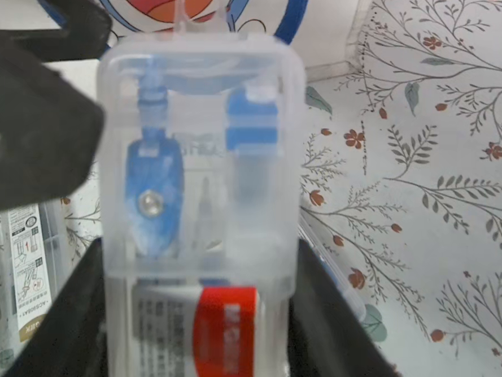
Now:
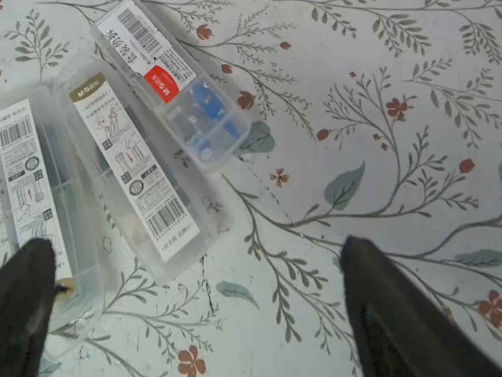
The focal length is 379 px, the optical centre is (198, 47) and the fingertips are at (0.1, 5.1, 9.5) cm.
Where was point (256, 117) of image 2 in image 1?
[368, 300]
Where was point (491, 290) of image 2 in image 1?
out of view
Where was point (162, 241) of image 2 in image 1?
out of view
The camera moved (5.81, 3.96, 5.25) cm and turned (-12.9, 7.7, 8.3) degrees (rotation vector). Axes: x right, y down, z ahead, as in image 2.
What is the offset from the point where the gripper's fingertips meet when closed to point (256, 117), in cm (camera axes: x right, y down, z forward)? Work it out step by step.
Same point in image 1: (368, 300)
Lens distortion: small
Corrected for the turn = (368, 300) rotated by (12.9, -7.7, -8.3) degrees = (320, 164)
Disparity in x = 320 - 256 = 64 px
Pixels from centre = 320 - 198 = 122 px
Depth = (focal length * move right - pixels from centre * move ahead) / disparity = (379 * 5.81 - 122 * 5.25) / 64 = (2201.99 - 640.5) / 64 = 1561.49 / 64 = 24.4 cm
Right of the camera ≈ 3.7 cm
Down from the camera ≈ 4.2 cm
From the fingertips = (right, down, depth) - fingertips = (3.7, 4.2, 24.4) - (0.1, 5.1, 9.5) = (3.6, -0.9, 14.9) cm
Between the fingers? no
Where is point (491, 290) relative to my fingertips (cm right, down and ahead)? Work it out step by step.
Same point in image 1: out of view, so can't triangulate
Depth ≈ 20.6 cm
Right of the camera ≈ 15.9 cm
Down from the camera ≈ 12.4 cm
From the fingertips = (right, down, depth) - fingertips = (15.9, 12.4, 20.6) - (0.1, 5.1, 9.5) = (15.8, 7.3, 11.1) cm
Between the fingers? no
